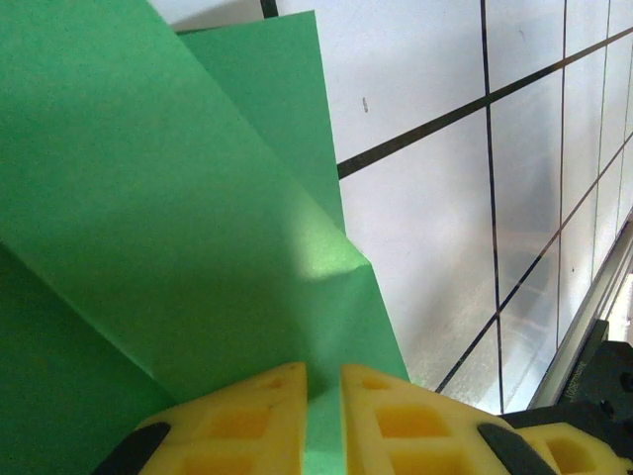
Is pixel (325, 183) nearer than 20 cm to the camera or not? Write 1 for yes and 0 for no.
1
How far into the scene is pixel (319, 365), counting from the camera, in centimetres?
~9.2 cm
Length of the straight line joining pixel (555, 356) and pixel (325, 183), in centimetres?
~29.0 cm
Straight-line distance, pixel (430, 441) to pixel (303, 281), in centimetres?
~3.9 cm
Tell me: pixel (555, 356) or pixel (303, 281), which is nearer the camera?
pixel (303, 281)
